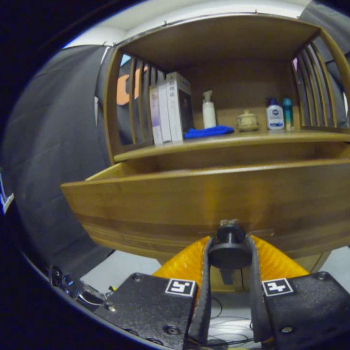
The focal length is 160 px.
Camera-to-countertop at (229, 141) range? Give it in centimetres. Leave out the unit.
23.5

What is the distance between the folded blue cloth at (208, 132) and the small lidded jar at (248, 120), measured point to point? Give it in centimetres. Leave out the unit.
14.4

Work out how far the teal bottle at (288, 113) is from the camera's viewpoint. Give it in centimetres. Leave out the unit.
41.1

How much distance separates the camera from the white pump bottle at (208, 110)? Give it in centimetres. Leave out the unit.
50.1

distance from the teal bottle at (288, 113) to the countertop at (229, 141)? Give it in centimetres. Leave out the unit.
39.9

Checking: how far is pixel (209, 209) from pixel (313, 214)? Give it in centimetres. Leave out the unit.
10.3

Which is farther out, pixel (209, 209) or pixel (285, 110)?
pixel (285, 110)

camera to the small lidded jar at (248, 120) distance pls
Give it in centimetres. Leave out the unit.
43.6

